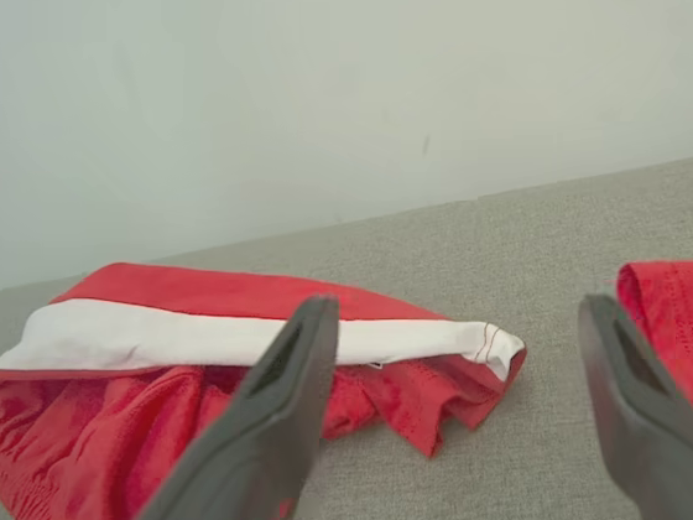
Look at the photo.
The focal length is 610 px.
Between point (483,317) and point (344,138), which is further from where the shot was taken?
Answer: point (344,138)
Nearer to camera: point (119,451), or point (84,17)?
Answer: point (119,451)
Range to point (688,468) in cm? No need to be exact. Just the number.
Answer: 7
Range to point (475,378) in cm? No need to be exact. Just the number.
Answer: 24
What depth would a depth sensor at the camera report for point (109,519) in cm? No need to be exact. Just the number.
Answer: 23
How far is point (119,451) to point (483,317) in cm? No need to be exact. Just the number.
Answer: 17
